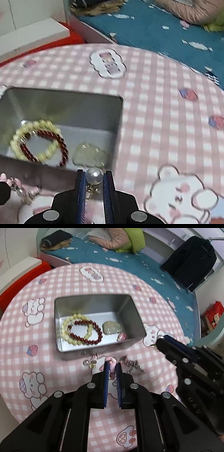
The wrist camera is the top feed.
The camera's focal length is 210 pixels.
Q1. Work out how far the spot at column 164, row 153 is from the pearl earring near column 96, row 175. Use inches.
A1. 5.7 inches.

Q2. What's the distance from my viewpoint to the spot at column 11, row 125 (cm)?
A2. 24.8 centimetres.

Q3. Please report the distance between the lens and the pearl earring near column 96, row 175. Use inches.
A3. 4.9 inches.

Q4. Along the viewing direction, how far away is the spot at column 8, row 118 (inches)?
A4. 9.4 inches.

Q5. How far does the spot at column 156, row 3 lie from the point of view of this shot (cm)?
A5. 134.2 centimetres.

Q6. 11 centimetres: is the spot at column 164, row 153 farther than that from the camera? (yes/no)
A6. Yes.

